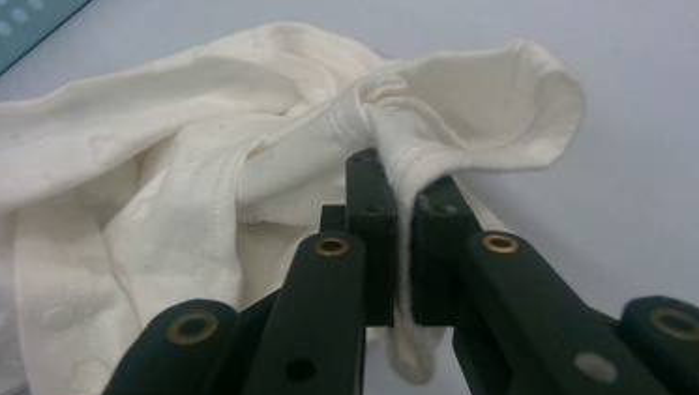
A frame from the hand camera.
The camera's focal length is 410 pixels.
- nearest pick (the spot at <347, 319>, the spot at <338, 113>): the spot at <347, 319>
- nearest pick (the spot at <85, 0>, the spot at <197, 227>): the spot at <197, 227>
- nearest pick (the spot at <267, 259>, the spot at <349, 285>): the spot at <349, 285>
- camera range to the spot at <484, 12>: 0.217m
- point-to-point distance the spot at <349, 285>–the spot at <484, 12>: 0.203m
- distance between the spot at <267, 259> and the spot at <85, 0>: 0.305m
